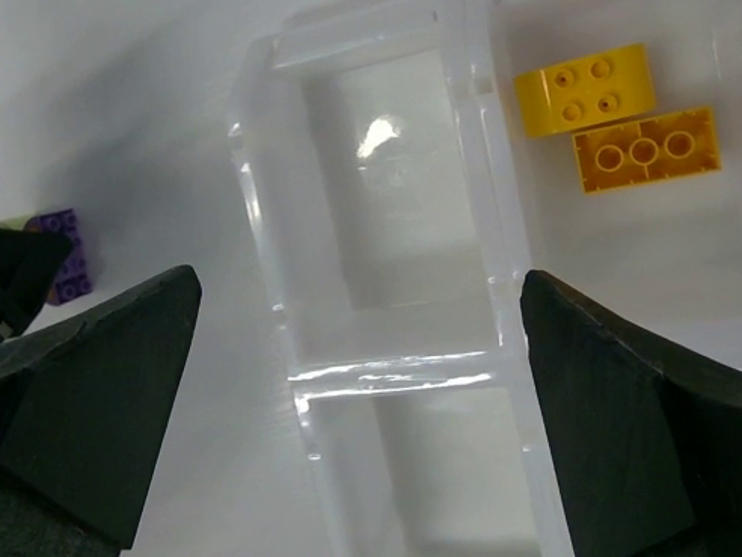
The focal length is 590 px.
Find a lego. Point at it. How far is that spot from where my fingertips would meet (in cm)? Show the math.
Where the fingertips would meet: at (357, 281), depth ≈ 14.9 cm
Lego: at (599, 89), depth ≈ 27.0 cm
Forward = object depth - fingertip depth = 27.0 - 14.9 = 12.1 cm
Right of the fingertips ≈ 10.6 cm
Down from the fingertips ≈ -7.3 cm
Distance = √(forward² + right² + down²) = √(12.1² + 10.6² + (-7.3)²) = 17.7 cm
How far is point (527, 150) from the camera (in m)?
0.306
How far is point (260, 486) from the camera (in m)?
0.407
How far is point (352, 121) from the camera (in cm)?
34.7
